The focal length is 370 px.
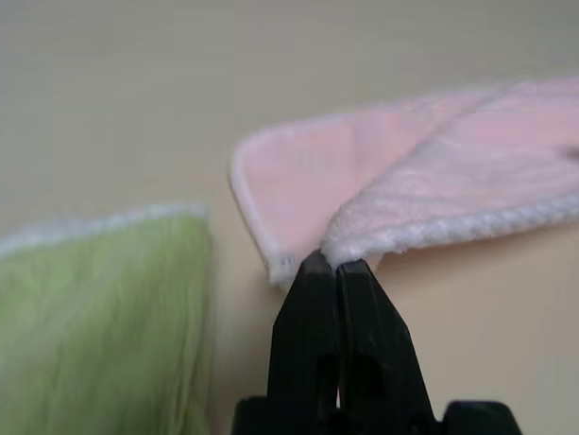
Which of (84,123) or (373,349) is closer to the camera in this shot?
(373,349)

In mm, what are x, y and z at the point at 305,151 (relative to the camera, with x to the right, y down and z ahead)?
(11, -44, 250)

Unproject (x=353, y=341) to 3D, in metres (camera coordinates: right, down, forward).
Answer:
(0.013, 0.026, 0.077)

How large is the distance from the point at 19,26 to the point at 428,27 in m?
0.447

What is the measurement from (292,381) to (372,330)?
0.021m

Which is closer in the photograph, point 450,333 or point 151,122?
point 450,333

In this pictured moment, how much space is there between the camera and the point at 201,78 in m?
0.343

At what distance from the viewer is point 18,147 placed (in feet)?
0.884

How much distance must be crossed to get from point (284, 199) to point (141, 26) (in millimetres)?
301

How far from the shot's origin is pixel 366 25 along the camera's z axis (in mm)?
440

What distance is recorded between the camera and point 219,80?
1.122ft

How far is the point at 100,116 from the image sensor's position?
29.7cm

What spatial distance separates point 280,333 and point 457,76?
1.258 feet

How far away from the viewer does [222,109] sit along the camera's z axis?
31.5 cm

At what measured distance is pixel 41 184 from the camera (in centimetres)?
24.7

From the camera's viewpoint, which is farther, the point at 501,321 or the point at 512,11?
the point at 512,11

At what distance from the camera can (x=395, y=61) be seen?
0.388 m

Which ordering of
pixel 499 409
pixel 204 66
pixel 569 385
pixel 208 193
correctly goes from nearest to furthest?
pixel 499 409
pixel 569 385
pixel 208 193
pixel 204 66

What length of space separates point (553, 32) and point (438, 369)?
493 millimetres

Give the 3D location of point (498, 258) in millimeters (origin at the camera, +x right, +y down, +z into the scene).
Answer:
(131, 26, 232)

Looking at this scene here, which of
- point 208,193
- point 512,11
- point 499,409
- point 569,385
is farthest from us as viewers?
point 512,11

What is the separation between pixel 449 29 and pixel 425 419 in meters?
0.497

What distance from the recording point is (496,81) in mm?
377
